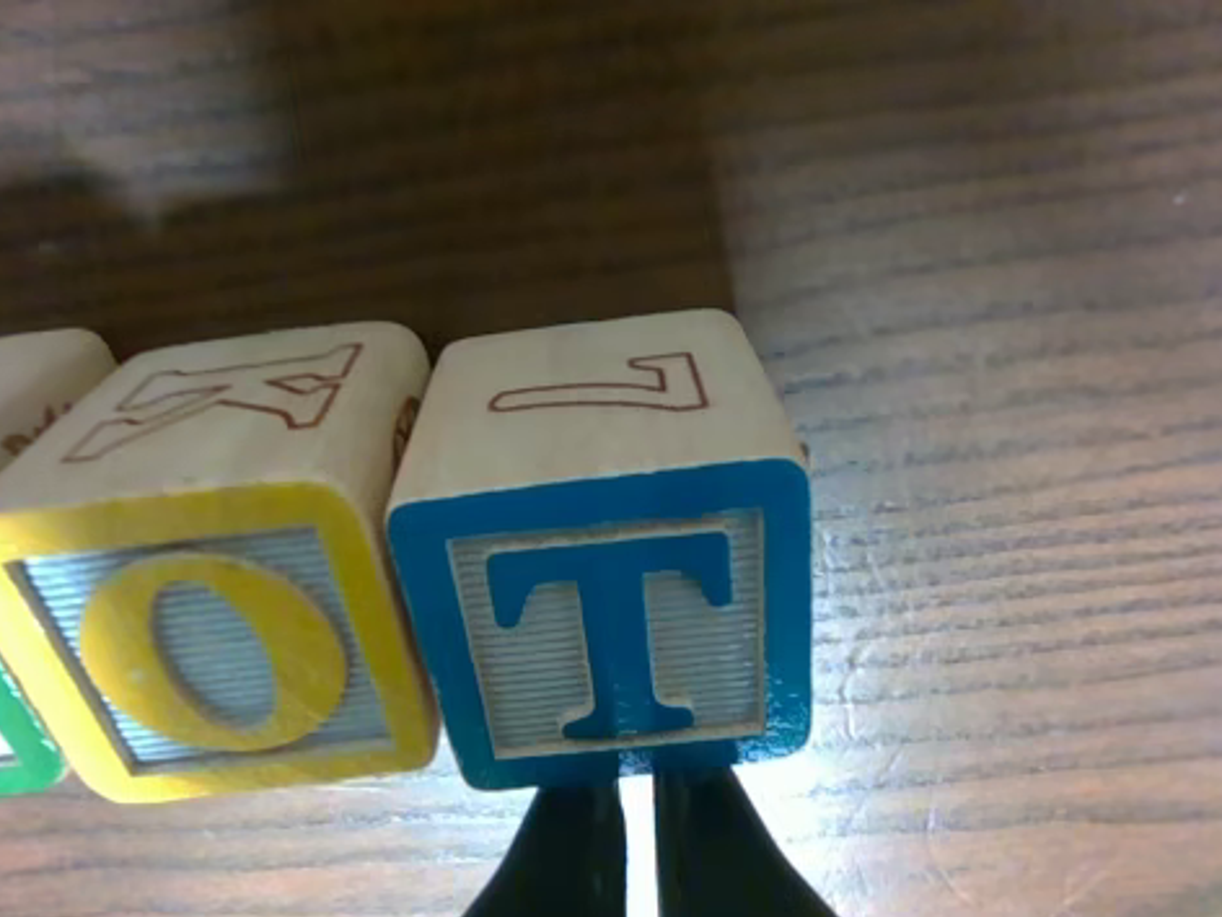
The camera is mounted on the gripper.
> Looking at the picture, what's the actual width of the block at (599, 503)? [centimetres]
~3.0 centimetres.
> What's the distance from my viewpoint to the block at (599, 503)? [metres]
~0.059 metres.
